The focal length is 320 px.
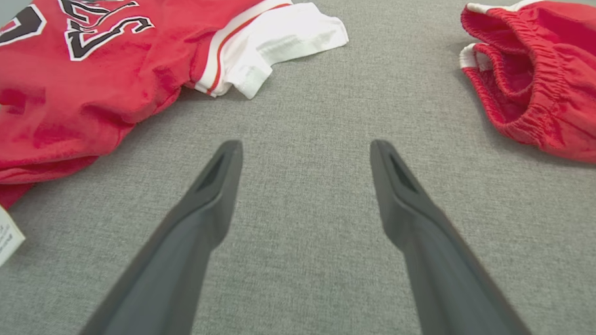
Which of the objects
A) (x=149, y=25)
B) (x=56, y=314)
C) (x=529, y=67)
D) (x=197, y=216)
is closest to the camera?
(x=197, y=216)

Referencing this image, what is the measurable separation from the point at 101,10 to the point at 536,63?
337 millimetres

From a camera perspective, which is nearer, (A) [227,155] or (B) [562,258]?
(A) [227,155]

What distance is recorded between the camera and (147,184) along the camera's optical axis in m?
0.196

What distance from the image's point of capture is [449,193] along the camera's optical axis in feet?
0.634

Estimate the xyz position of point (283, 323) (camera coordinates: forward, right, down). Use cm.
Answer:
(16.3, -0.7, 7.6)

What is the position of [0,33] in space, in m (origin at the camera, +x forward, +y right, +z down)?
(0.201, -0.206, -0.092)

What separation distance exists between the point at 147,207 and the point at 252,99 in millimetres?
103

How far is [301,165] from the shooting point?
20.3cm

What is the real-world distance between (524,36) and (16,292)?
1.114 ft

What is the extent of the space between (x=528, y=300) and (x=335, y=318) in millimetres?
99

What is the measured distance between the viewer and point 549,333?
0.160 m

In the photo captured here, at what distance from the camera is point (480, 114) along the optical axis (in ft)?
0.743

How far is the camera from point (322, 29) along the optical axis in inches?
10.35

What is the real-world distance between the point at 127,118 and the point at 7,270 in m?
0.103

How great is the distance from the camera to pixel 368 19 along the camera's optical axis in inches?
12.05

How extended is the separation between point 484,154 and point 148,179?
0.215 meters

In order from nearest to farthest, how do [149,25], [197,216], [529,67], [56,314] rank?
[197,216] → [56,314] → [529,67] → [149,25]

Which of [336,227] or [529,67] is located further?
[529,67]

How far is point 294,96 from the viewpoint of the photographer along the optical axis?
236mm

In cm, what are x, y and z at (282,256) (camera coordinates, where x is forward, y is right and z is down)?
(17.6, -0.8, 4.7)

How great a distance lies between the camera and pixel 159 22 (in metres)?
0.239

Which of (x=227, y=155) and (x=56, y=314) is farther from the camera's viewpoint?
(x=56, y=314)
